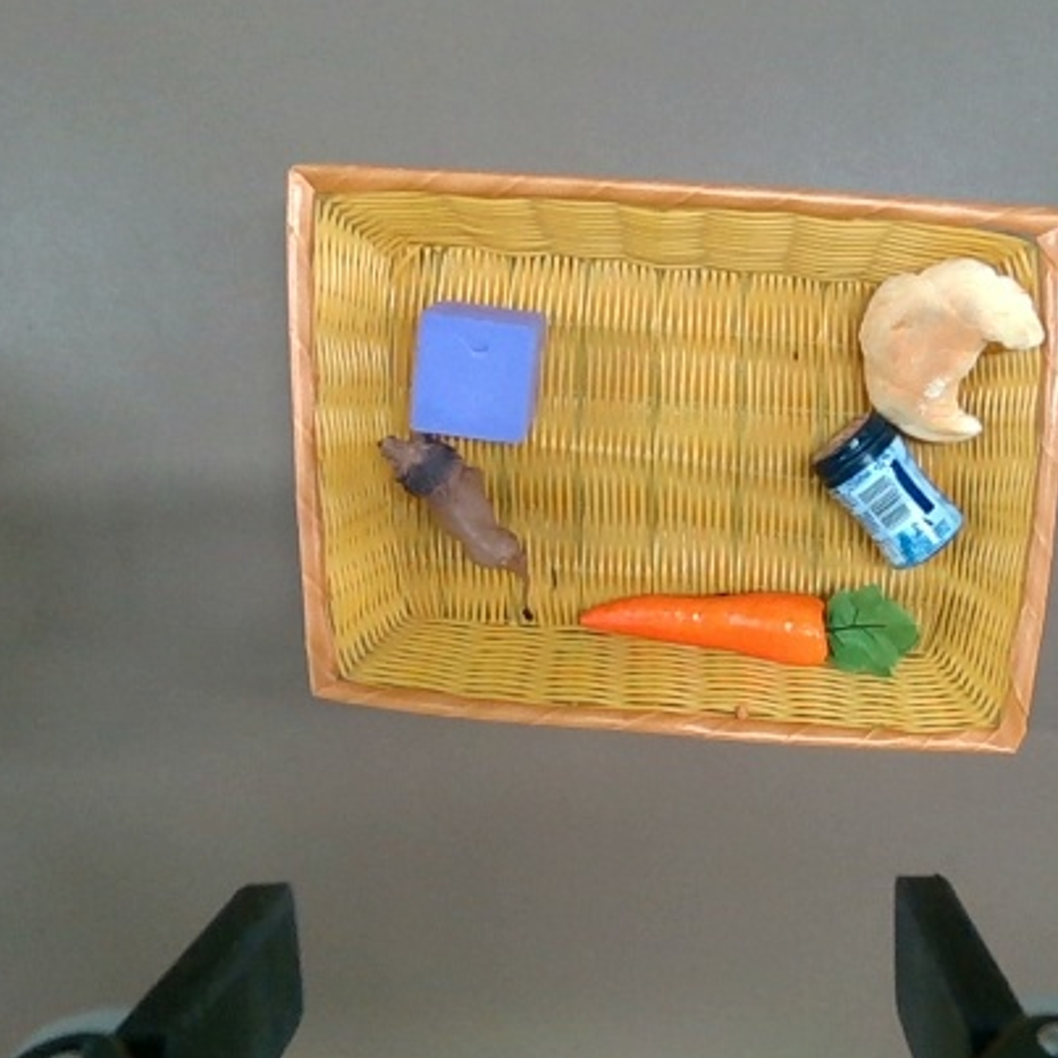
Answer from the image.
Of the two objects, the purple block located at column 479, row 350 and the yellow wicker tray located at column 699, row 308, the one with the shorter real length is the purple block.
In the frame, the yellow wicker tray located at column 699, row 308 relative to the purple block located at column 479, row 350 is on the right.
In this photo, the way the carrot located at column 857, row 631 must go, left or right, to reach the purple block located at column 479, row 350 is left.
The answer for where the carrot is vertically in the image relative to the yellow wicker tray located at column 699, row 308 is down.
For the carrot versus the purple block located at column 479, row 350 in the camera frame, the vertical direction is down.
